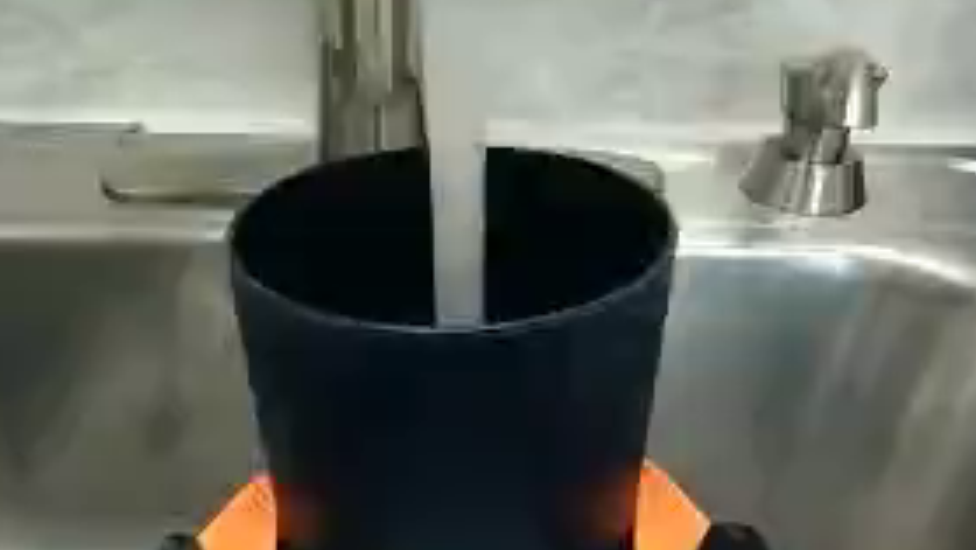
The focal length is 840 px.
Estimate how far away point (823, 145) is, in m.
0.354
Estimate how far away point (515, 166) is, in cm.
14.4
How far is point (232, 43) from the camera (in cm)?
43.7
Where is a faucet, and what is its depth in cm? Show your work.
Position in the image: (809, 173)
Edges: (799, 211), (830, 49)
Apparent size = sqrt((830 - 799)^2 + (211 - 49)^2) = 165 px
Real size ≈ 6.8 cm
Distance from the camera = focal length * real size / apparent size = 840 * 6.8 / 165 = 34.6 cm
